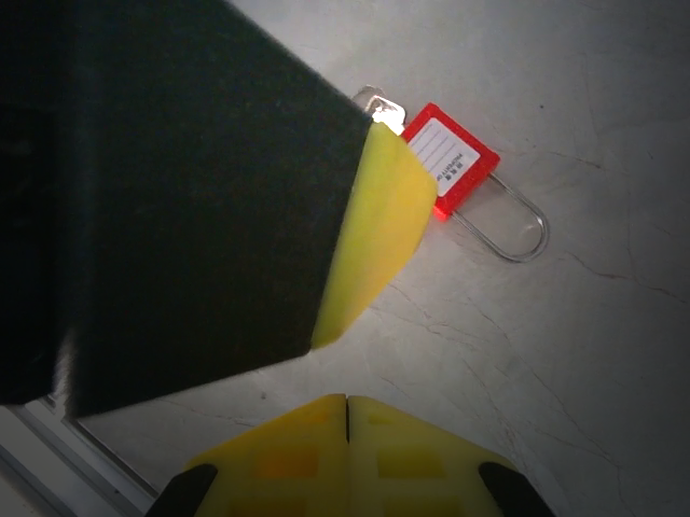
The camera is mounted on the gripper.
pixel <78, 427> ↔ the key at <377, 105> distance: 0.261 m
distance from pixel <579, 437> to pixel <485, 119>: 0.164 m
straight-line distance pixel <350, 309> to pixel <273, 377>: 0.182 m
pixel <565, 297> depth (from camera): 0.205 m
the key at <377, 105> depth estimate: 0.231 m
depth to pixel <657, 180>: 0.200 m
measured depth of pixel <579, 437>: 0.200 m
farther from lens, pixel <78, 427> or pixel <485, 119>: Pixel <78, 427>
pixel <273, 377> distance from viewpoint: 0.233 m
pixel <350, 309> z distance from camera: 0.065 m
